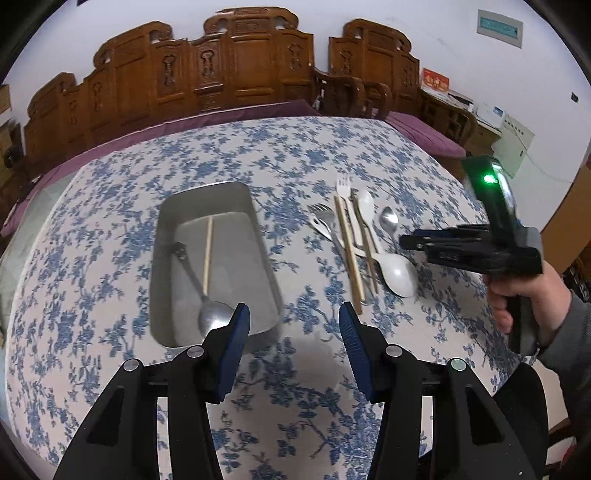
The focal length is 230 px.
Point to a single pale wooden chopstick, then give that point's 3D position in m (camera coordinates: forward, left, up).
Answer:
(208, 255), at (0.272, 0.110, -0.005)

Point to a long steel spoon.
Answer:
[207, 303]

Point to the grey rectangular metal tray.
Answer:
(263, 259)

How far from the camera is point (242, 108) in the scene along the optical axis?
1.02 metres

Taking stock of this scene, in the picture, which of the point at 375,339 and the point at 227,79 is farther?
the point at 227,79

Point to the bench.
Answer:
[132, 77]

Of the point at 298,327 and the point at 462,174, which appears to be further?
the point at 462,174

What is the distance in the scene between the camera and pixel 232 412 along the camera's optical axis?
16.6cm

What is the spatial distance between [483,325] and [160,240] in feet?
1.45

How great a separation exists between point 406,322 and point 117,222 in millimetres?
467

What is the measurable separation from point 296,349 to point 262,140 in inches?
18.59

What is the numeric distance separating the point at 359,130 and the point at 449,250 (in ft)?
1.81

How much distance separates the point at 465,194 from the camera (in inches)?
17.04

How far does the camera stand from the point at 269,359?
0.20 m

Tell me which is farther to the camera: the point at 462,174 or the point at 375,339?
the point at 462,174

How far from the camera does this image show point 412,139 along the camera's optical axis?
846mm

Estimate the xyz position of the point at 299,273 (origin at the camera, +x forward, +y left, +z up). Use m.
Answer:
(0.269, -0.005, -0.027)

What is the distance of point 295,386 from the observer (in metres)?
0.19

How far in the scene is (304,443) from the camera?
0.15 m

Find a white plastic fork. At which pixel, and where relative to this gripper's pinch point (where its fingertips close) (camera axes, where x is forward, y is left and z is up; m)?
(344, 185), offset (0.256, -0.087, 0.153)

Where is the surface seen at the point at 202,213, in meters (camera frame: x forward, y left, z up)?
(0.312, 0.137, 0.056)

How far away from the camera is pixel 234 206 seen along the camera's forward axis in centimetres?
32.1

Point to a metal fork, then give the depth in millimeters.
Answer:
(323,218), 312 millimeters
